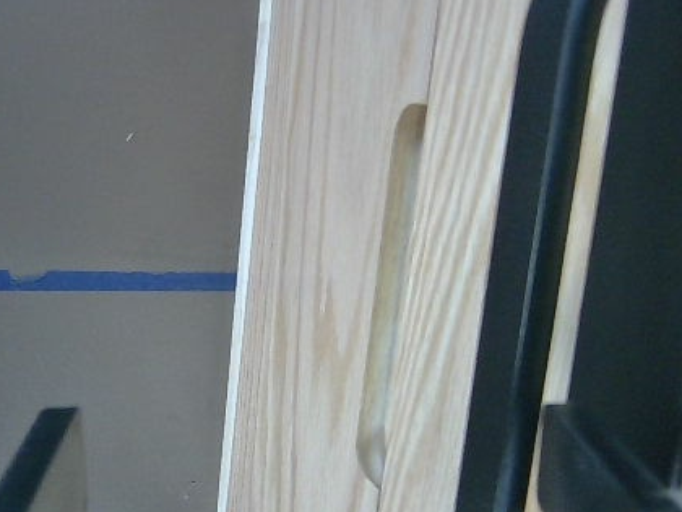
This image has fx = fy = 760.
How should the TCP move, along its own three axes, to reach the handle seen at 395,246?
Right 31 mm, up 20 mm, forward 90 mm.
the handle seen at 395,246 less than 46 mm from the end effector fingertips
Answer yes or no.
No.
